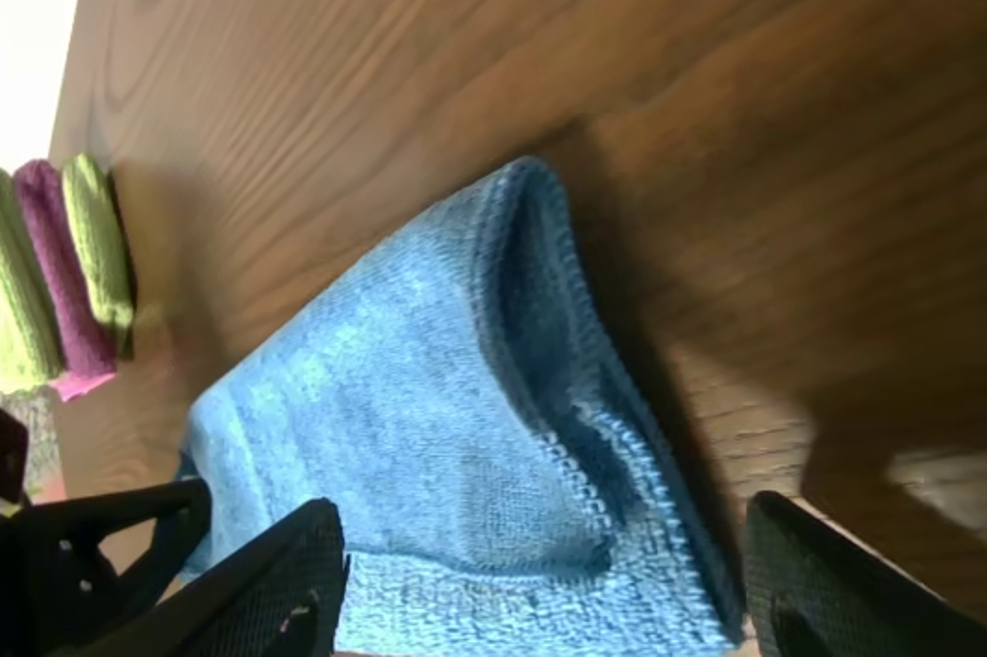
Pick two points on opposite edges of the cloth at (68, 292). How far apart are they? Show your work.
Actual size ≈ 16.2 cm
Endpoints: (44, 161), (87, 390)
Size in the image = sqrt((87 - 44)^2 + (390 - 161)^2) = 233 px
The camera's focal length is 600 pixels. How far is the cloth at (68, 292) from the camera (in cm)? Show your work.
Depth = focal length * actual size / size in the image = 600 * 16.2 / 233 = 41.7 cm
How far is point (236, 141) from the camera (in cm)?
25.5
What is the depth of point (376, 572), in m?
0.183
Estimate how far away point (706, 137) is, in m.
0.105
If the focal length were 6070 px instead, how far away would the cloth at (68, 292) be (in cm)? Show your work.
Depth = focal length * actual size / size in the image = 6070 * 16.2 / 233 = 422.0 cm
